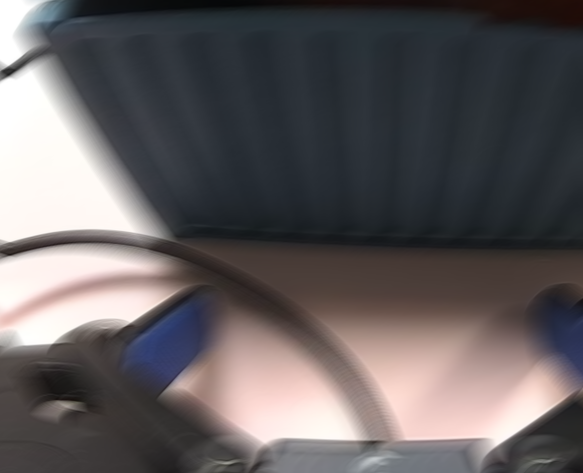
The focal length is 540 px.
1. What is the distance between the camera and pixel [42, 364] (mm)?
94 millimeters, roughly.
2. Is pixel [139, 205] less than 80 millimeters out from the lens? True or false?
False
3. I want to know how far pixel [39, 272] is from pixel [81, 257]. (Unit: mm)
That's roughly 18 millimeters.
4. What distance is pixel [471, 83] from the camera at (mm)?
Roughly 94 millimeters.
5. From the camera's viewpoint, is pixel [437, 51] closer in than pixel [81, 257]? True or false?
True
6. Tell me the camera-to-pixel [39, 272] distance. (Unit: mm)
I'd say 173 millimeters.
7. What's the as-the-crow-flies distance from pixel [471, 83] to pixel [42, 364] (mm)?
Just about 98 millimeters.
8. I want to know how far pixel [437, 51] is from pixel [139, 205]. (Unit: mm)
Straight line: 100 millimeters.
